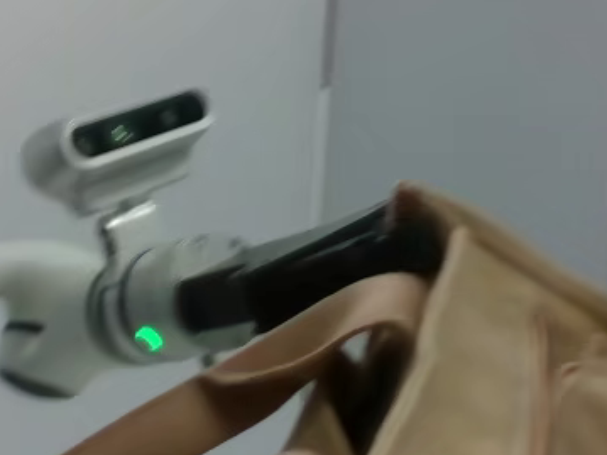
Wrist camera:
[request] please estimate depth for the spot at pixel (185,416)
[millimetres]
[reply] I'd say 315 millimetres.
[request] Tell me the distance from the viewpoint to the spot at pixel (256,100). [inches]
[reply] About 43.7 inches from the camera.
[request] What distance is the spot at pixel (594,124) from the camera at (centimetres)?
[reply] 86.6 centimetres.
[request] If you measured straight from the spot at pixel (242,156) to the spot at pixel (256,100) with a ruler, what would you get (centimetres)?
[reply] Roughly 6.3 centimetres.
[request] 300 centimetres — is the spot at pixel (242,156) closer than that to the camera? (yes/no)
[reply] yes
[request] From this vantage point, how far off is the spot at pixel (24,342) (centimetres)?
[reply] That's 56.3 centimetres.
